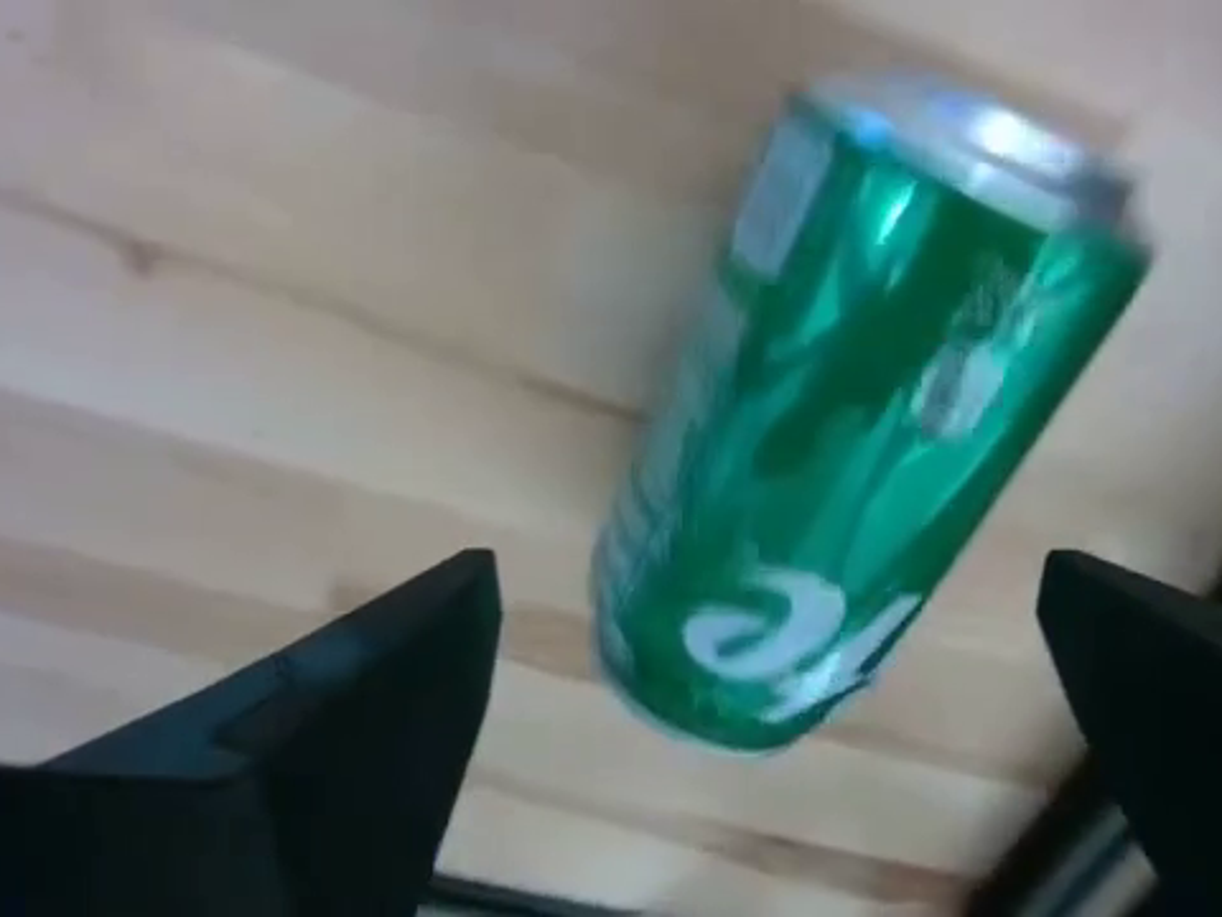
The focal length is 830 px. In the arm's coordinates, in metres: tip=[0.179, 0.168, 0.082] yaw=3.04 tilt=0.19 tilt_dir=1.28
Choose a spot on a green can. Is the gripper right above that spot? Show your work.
Green can: at (859, 421)
Going straight down, the gripper lands at: (790, 498)
Error right in the picture ≈ 0.009 m
Error up in the picture ≈ 0.014 m
Picture right, in the arm's axes = (cos(yaw), sin(yaw)) = (cos(3.04), sin(3.04)) = (-0.995, 0.101)
Picture up, in the arm's axes = (-sin(yaw), cos(yaw)) = (-0.101, -0.995)
Move = error right × picture right + error up × picture up = 0.009 × (-0.995, 0.101) + 0.014 × (-0.101, -0.995) = (-0.010, -0.013) m
Goal = tip + move = (0.179, 0.168) + (-0.010, -0.013) = (0.169, 0.155) m
Distance to move = √((-0.010)² + (-0.013)²) = 0.016 m
Lined up (within 0.02 m)? 0.016 < 0.02, so yes
